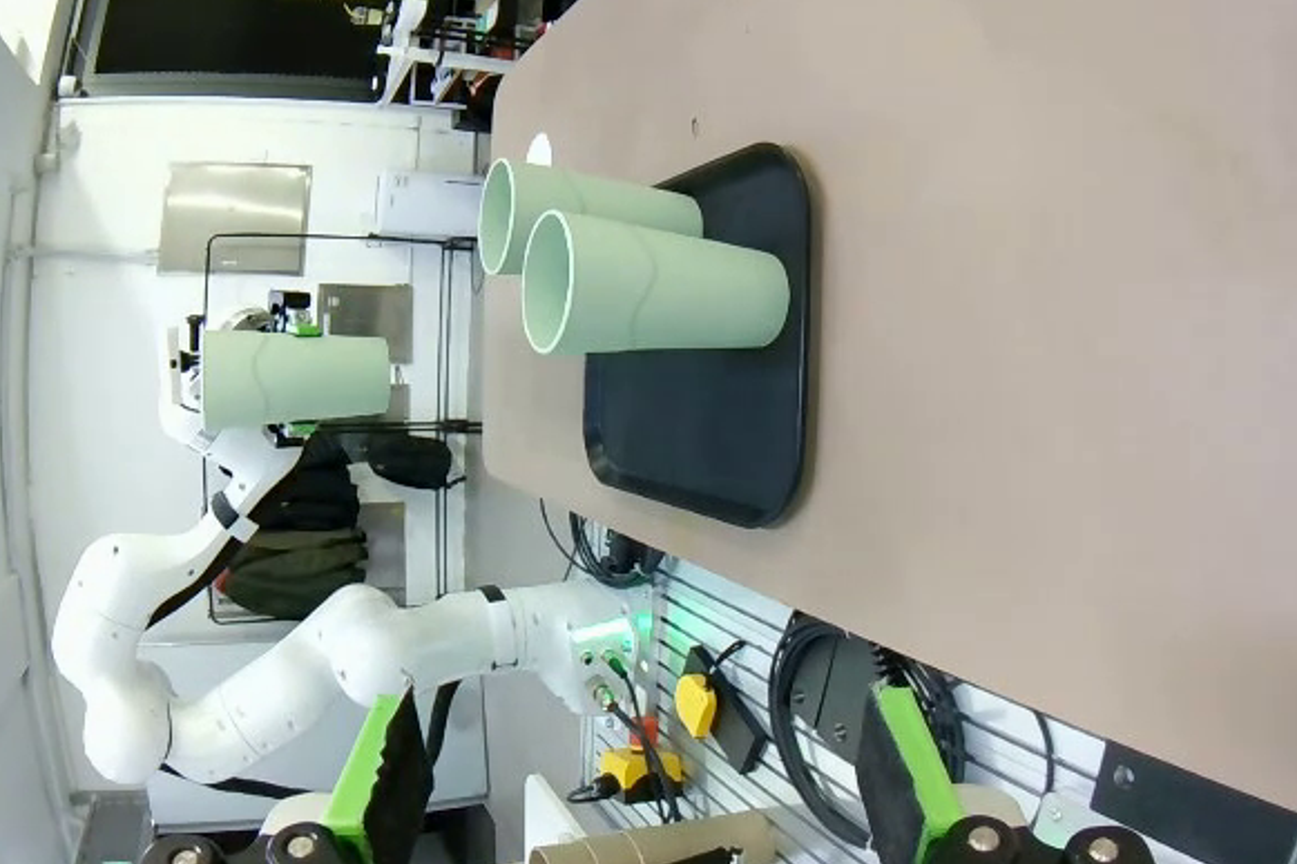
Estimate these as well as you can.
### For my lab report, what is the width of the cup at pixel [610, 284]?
0.07m

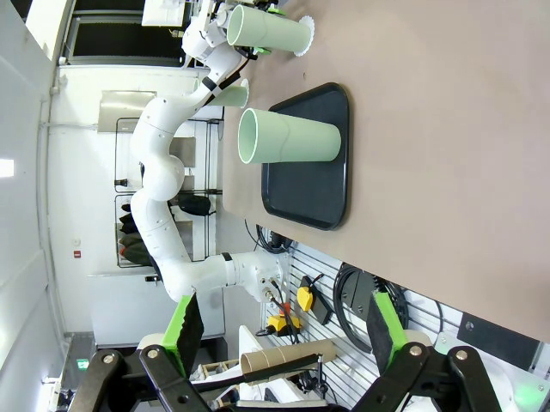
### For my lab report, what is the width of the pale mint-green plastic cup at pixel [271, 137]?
0.07m

